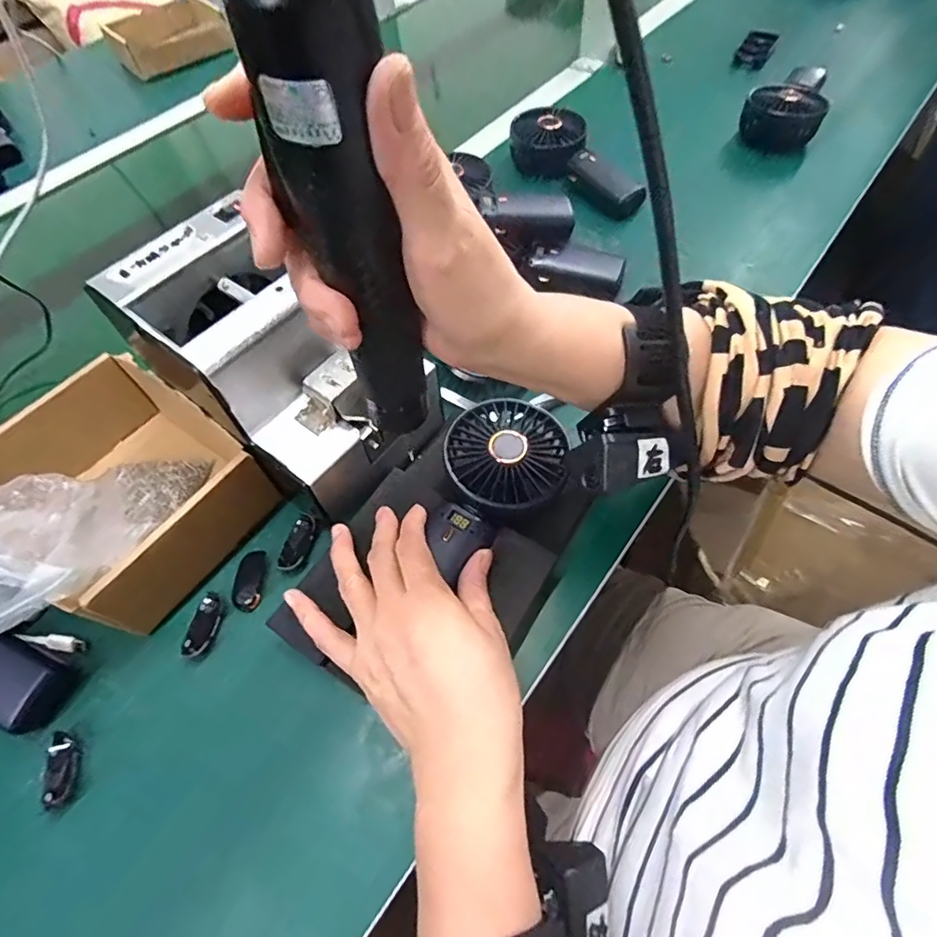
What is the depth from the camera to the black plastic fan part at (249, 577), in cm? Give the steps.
Edge pixels: (257, 550), (243, 612)
Actual size across the line of sight ≈ 4.4 cm
Size in the image = √((257 − 243)² + (612 − 550)²) = 64 px
Focal length ≈ 520 px
Distance = focal length × actual size ÷ size in the image = 520 × 4.4 ÷ 64 = 35.8 cm
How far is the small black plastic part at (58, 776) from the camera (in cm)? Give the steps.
Edge pixels: (67, 732), (56, 812)
Actual size across the line of sight ≈ 4.8 cm
Size in the image = √((67 − 56)² + (812 − 732)²) = 81 px
Distance = focal length × actual size ÷ size in the image = 520 × 4.8 ÷ 81 = 30.8 cm
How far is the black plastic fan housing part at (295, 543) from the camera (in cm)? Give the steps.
Edge pixels: (311, 514), (287, 573)
Actual size across the line of sight ≈ 4.6 cm
Size in the image = √((311 − 287)² + (573 − 514)²) = 64 px
Distance = focal length × actual size ÷ size in the image = 520 × 4.6 ÷ 64 = 37.4 cm
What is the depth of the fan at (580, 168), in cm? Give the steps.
Edge pixels: (510, 124), (645, 191)
Actual size across the line of sight ≈ 16.3 cm
Size in the image = √((645 − 510)² + (191 − 124)²) = 151 px
Distance = focal length × actual size ÷ size in the image = 520 × 16.3 ÷ 151 = 56.1 cm
